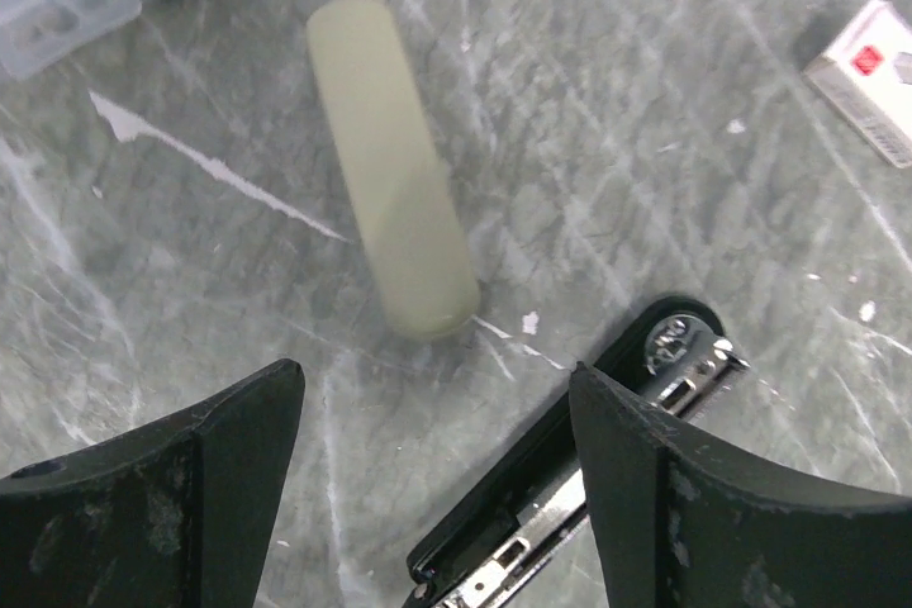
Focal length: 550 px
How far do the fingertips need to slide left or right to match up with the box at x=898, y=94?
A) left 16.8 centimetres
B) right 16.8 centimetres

B)

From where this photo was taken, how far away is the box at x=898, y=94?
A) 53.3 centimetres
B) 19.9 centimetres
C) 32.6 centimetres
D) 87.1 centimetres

B)

